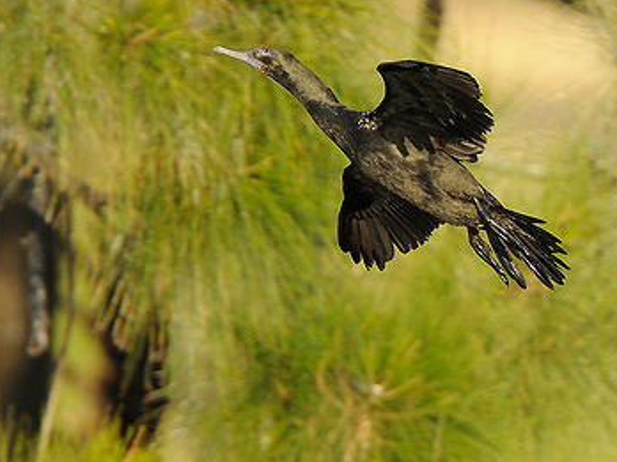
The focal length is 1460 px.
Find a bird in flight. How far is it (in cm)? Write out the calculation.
Pixel: (415, 167)
Opposite edges: (217, 46), (561, 284)
Size in the image = sqrt((561 - 217)**2 + (284 - 46)**2) = 418 px
True size ~ 59.0 cm
Distance = focal length * true size / size in the image = 1460 * 59.0 / 418 = 206.1 cm
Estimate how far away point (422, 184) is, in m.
2.073
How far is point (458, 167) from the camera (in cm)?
205.3
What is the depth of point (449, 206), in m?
2.059
